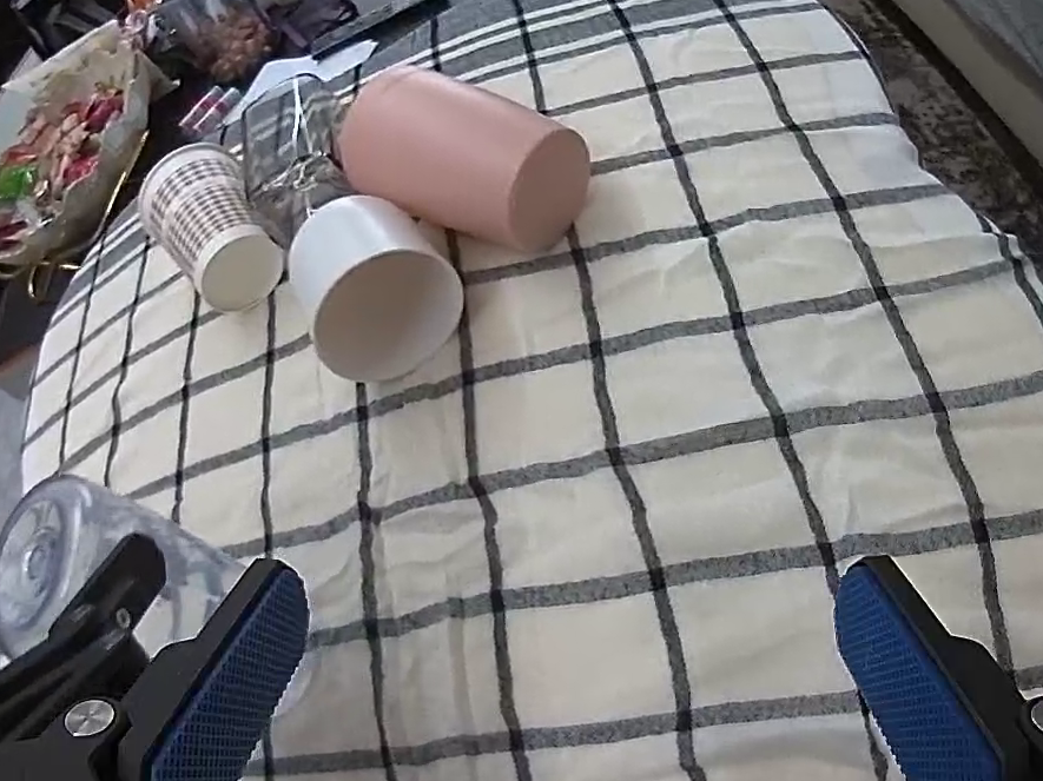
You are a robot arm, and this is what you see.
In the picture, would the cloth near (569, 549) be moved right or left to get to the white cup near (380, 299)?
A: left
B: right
A
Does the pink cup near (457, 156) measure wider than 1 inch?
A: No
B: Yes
B
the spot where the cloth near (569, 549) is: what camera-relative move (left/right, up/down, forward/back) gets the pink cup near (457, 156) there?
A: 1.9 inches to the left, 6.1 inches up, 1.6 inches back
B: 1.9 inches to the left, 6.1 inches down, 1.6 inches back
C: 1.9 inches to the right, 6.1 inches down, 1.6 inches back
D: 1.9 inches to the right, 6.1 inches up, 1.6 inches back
C
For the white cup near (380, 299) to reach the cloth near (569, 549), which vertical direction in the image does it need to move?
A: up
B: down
B
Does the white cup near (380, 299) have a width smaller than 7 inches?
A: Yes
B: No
A
